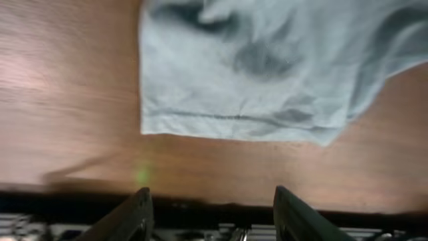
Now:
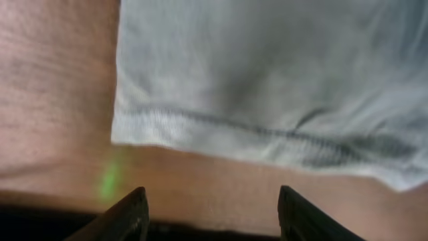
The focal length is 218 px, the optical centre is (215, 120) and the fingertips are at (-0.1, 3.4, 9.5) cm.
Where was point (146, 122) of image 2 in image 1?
[157, 120]
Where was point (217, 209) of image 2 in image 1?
[219, 183]
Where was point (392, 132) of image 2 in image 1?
[293, 107]
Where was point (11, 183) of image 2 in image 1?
[82, 173]
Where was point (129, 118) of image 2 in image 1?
[149, 118]
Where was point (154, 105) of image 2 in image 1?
[160, 111]
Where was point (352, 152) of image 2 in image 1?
[275, 123]
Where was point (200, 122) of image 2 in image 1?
[185, 117]
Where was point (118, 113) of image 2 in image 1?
[143, 117]
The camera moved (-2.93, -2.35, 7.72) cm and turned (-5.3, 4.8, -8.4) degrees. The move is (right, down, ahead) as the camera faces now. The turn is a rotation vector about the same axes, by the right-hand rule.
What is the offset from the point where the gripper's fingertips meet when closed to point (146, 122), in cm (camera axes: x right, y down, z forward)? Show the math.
In image 1: (157, 120)
Lens distortion: small
With the camera's turn undone = (157, 120) rotated by (5.3, -4.8, 8.4) degrees = (139, 89)
Shift in y = 89 − 122 = -33 px
Pixels from centre = 89 − 120 = -31 px
Depth = (focal length × move down − pixels from centre × move ahead) / shift = (218 × (-2.35) − (-31) × 7.72) / (-33) = (-512.3 − (-239.32)) / (-33) = -272.98 / (-33) = 8.3 cm
Right of the camera = (x − centre x) × depth / focal length = (146 − 215) × 8.3 / 218 = -2.6 cm
Down from the camera = (y − centre y) × depth / focal length = (122 − 120) × 8.3 / 218 = 0.1 cm
Offset = (right, down, depth) − fingertips = (-2.6, 0.1, 8.3) − (-0.1, 3.4, 9.5) = (-2.5, -3.3, -1.2) cm
Would closing now pinch that exact spot? no
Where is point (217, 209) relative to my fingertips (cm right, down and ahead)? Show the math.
In image 1: (219, 183)
Lens distortion: small
With the camera's turn undone = (219, 183) rotated by (5.3, -4.8, 8.4) degrees = (193, 160)
Shift in y = 160 − 209 = -49 px
Pixels from centre = 160 − 120 = 40 px
Depth = (focal length × move down − pixels from centre × move ahead) / shift = (218 × (-2.35) − 40 × 7.72) / (-49) = (-512.3 − 308.8) / (-49) = -821.1 / (-49) = 16.8 cm
Right of the camera = (x − centre x) × depth / focal length = (217 − 215) × 16.8 / 218 = 0.2 cm
Down from the camera = (y − centre y) × depth / focal length = (209 − 120) × 16.8 / 218 = 6.9 cm
Offset = (right, down, depth) − fingertips = (0.2, 6.9, 16.8) − (-0.1, 3.4, 9.5) = (0.3, 3.5, 7.3) cm
Would closing now pinch that exact spot? no
